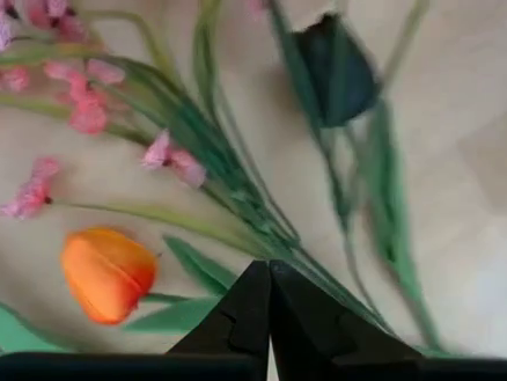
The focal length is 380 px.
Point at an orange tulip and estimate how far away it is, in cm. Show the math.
Position in the image: (108, 272)
Opposite edges: (65, 239), (138, 300)
Size in pixels = √((138 - 65)² + (300 - 239)²) = 95 px
True size ≈ 4.5 cm
Depth = focal length × true size / size in pixels = 380 × 4.5 / 95 = 18.0 cm
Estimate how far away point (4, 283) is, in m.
0.19
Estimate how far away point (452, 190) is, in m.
0.21
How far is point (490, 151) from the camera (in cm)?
21.1
